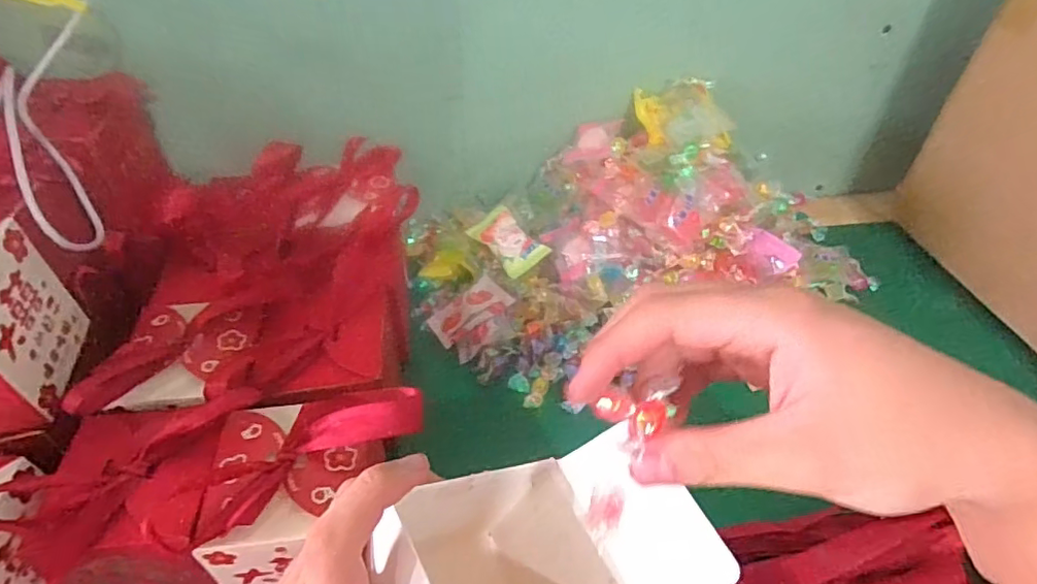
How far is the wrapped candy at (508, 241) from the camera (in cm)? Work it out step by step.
Edge pixels: (484, 217), (534, 266)
Actual span ≈ 6.1 cm
Span in pixels = √((534 - 484)² + (266 - 217)²) = 70 px
Focal length ≈ 590 px
Depth = focal length × actual span / span in pixels = 590 × 6.1 / 70 = 51.4 cm
